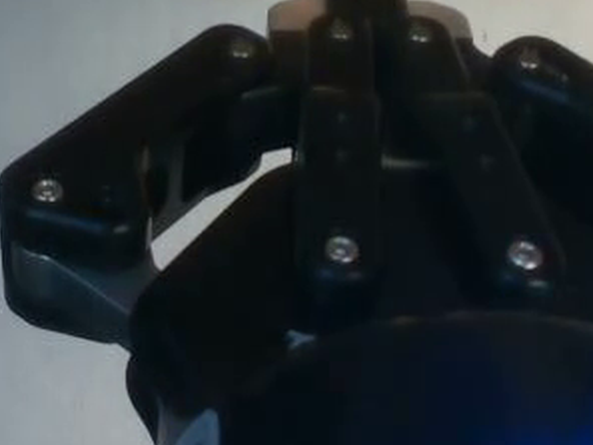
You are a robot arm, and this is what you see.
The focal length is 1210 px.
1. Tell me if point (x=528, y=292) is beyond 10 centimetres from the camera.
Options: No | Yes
Yes
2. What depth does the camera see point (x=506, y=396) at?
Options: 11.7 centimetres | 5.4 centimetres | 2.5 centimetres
11.7 centimetres
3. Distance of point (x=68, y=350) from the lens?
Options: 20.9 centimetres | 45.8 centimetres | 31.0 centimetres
45.8 centimetres
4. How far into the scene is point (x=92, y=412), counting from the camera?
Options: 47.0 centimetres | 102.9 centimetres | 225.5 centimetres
47.0 centimetres
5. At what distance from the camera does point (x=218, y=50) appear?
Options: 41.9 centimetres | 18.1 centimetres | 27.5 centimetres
18.1 centimetres
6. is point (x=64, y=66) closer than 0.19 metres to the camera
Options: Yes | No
No
